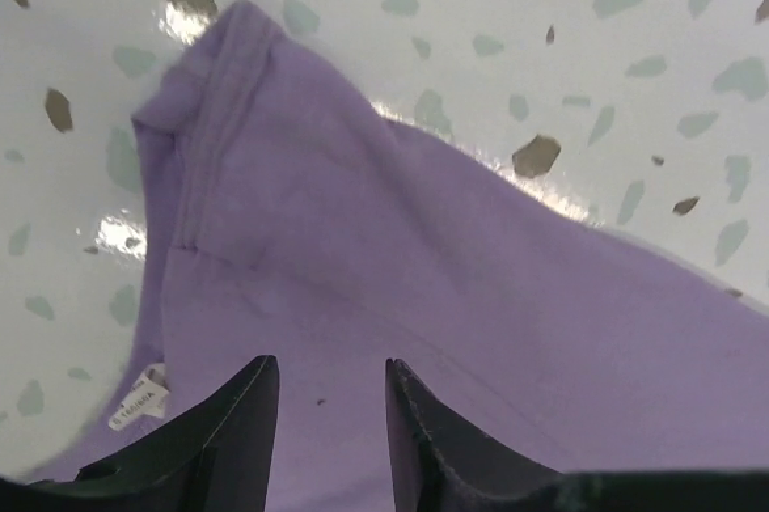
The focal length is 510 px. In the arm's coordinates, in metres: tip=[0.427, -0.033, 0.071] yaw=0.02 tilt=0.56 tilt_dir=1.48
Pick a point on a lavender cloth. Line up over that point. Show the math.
Lavender cloth: at (325, 237)
Spot straight below the gripper: (325, 306)
Error right in the image ≈ 0.000 m
Error up in the image ≈ 0.028 m
Image right, in the arm's axes = (cos(yaw), sin(yaw)) = (cos(0.02), sin(0.02)) = (1.000, 0.020)
Image up, in the arm's axes = (-sin(yaw), cos(yaw)) = (-0.020, 1.000)
Move = error right × image right + error up × image up = 0.000 × (1.000, 0.020) + 0.028 × (-0.020, 1.000) = (-0.001, 0.028) m
Target = tip + move = (0.427, -0.033) + (-0.001, 0.028) = (0.426, -0.005) m
Length of the move = √((-0.001)² + 0.028²) = 0.028 m
Already lined up (within 0.02 m)? 0.028 ≥ 0.02, so no
